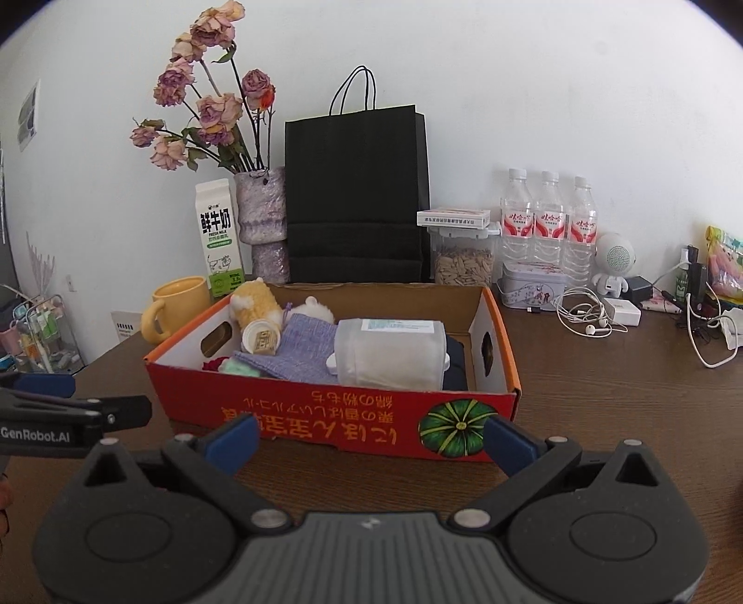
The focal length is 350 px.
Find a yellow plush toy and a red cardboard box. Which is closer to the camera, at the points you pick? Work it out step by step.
Yellow plush toy: pixel (251, 303), depth ≈ 39.1 cm
Red cardboard box: pixel (365, 420), depth ≈ 25.1 cm
Depths: 25.1 < 39.1
Closer to the camera: red cardboard box
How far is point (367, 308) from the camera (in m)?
0.46
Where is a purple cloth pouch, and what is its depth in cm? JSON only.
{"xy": [308, 340], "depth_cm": 38.2}
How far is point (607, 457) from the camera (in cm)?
7.2
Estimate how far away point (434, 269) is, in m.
0.57
